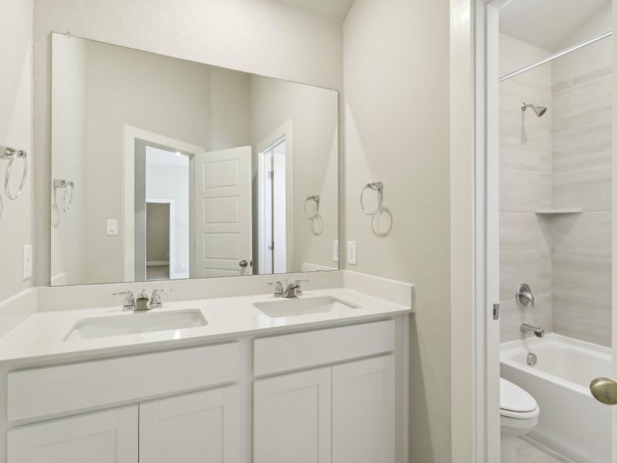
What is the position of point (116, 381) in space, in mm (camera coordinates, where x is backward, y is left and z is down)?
(-1011, 605, 472)

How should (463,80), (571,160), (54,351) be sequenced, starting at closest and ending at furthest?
(54,351) < (463,80) < (571,160)

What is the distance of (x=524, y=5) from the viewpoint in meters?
2.04

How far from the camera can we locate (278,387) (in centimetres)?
124

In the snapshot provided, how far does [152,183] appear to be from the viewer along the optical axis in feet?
5.14

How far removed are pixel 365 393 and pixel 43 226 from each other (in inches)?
61.4

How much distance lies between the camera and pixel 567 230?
92.5 inches

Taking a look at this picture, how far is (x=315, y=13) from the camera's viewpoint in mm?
1947

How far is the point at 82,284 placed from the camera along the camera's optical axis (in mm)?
1435

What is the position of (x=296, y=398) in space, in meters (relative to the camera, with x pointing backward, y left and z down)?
(-1.27, 0.05, 0.65)

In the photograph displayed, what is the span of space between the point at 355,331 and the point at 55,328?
1.15 metres

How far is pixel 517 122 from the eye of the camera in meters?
2.29

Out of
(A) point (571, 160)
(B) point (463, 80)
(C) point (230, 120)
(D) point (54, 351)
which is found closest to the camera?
(D) point (54, 351)

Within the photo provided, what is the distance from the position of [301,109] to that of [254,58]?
1.22ft

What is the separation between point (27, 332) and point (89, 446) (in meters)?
0.46

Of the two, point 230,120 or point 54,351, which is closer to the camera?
point 54,351

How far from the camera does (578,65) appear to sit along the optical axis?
7.51ft

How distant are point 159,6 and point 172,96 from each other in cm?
43

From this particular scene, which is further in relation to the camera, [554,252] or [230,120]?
[554,252]

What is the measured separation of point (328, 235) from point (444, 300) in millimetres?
817

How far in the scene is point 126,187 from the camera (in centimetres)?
151

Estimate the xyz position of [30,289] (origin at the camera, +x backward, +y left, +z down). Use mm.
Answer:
(-1298, 1136, 237)

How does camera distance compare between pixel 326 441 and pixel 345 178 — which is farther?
pixel 345 178
